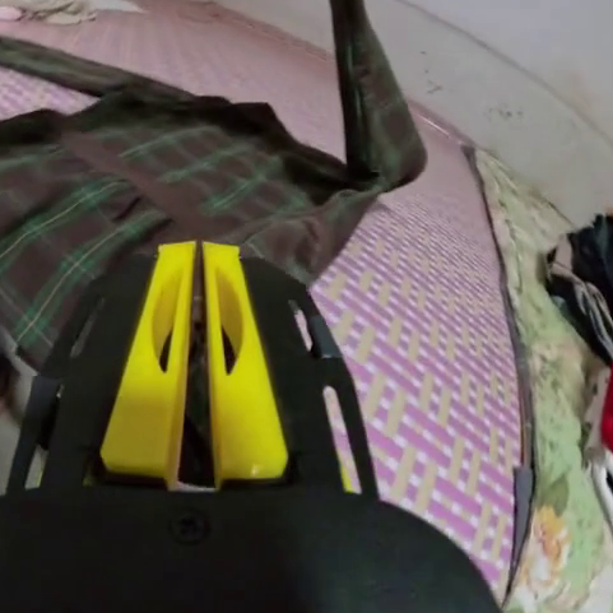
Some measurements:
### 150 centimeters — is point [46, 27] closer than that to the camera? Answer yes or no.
yes

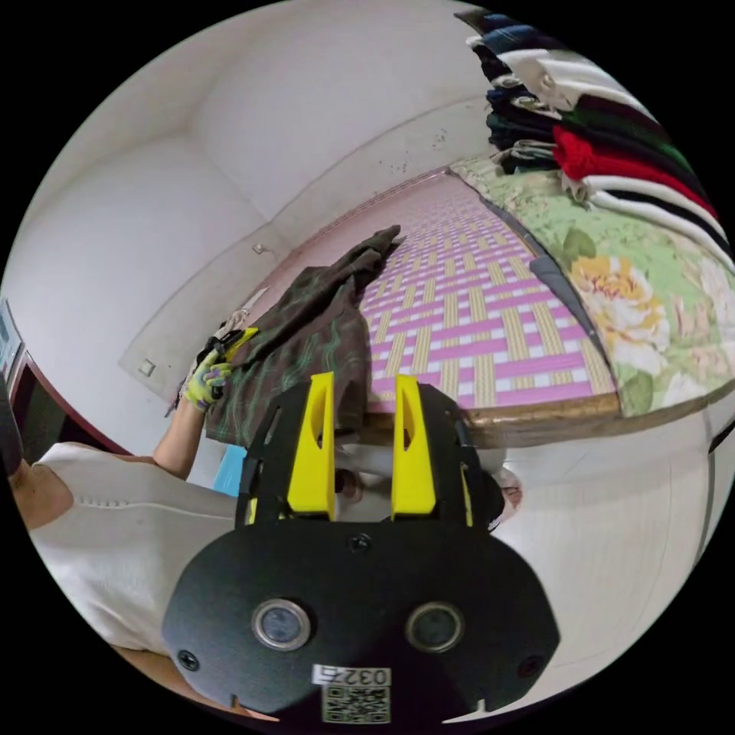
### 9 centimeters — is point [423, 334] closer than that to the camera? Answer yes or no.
no

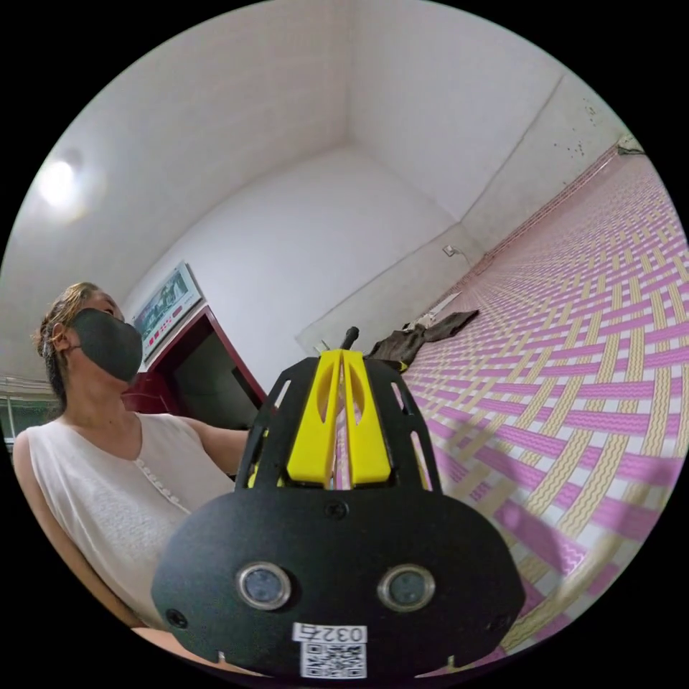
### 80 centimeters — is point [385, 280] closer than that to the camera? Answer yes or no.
no

